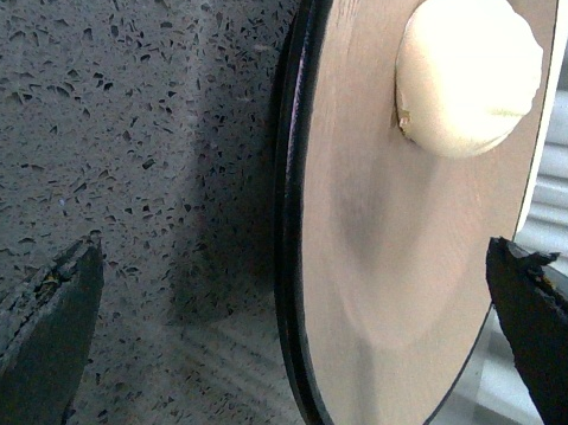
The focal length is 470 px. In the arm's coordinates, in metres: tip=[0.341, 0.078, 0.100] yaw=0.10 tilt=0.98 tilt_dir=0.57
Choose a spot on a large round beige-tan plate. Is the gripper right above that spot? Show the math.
Large round beige-tan plate: at (365, 212)
Where the gripper would land: (166, 220)
Error right in the picture ≈ 0.068 m
Error up in the picture ≈ -0.009 m
Picture right, in the arm's axes = (cos(yaw), sin(yaw)) = (cos(0.10), sin(0.10)) = (0.995, 0.100)
Picture up, in the arm's axes = (-sin(yaw), cos(yaw)) = (-0.100, 0.995)
Move = error right · picture right + error up · picture up = 0.068 · (0.995, 0.100) + (-0.009) · (-0.100, 0.995) = (0.069, -0.002) m
Goal = tip + move = (0.341, 0.078) + (0.069, -0.002) = (0.410, 0.076) m
Length of the move = √(0.069² + (-0.002)²) = 0.069 m
Lined up (within 0.02 m)? 0.069 ≥ 0.02, so no
